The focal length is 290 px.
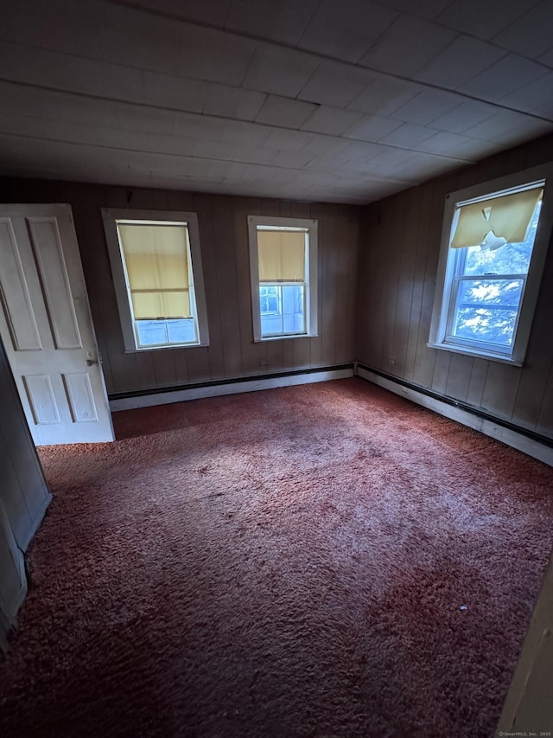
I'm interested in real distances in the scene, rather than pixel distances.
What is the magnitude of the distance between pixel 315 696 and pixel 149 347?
129 inches

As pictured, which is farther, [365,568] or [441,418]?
[441,418]

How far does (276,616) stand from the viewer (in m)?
1.29

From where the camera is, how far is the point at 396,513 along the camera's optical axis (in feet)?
6.07

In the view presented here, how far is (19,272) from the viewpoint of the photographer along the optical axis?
7.48 feet

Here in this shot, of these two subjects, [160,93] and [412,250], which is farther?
[412,250]

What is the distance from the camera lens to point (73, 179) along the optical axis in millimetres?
2754

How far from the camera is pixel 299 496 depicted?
2020mm

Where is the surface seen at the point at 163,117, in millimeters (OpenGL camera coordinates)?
(-691, 1540, -1752)

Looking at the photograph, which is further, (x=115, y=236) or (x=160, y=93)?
(x=115, y=236)

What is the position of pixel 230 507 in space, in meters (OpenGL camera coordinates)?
(-0.31, -0.93, -1.93)

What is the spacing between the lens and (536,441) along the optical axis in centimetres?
234

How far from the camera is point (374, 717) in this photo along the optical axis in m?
0.99

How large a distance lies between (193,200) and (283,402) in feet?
8.41

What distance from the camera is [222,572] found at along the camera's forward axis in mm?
1501

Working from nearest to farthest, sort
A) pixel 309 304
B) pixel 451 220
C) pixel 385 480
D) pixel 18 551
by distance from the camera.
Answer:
pixel 18 551 < pixel 385 480 < pixel 451 220 < pixel 309 304

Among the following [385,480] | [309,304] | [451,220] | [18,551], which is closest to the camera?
[18,551]

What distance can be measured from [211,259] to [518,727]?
3694 mm

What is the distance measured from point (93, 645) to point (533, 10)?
3085 millimetres

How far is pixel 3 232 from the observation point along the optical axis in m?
2.18

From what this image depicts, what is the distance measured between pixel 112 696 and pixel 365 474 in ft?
5.88

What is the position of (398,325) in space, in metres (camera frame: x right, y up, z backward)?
(1.54, 0.54, -3.59)

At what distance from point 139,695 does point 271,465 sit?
1447mm
